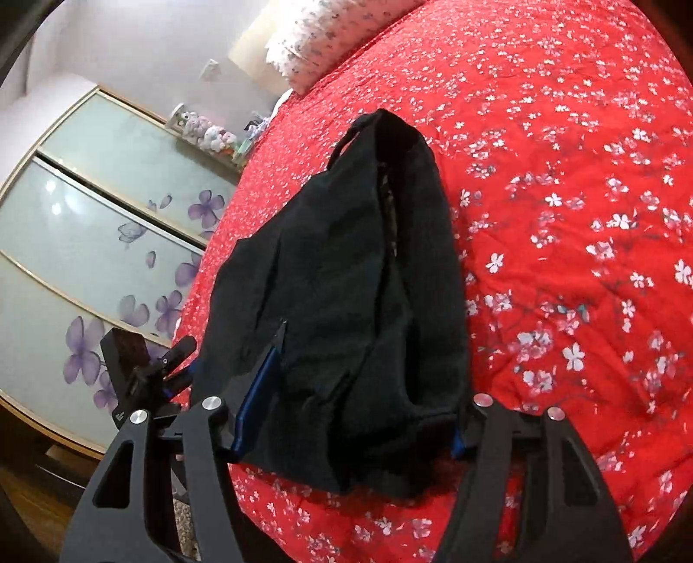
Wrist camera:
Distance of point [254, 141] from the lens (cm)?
about 151.6 centimetres
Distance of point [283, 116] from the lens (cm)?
about 101.7 centimetres
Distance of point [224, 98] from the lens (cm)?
about 153.2 centimetres
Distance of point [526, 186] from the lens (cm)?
about 11.1 centimetres
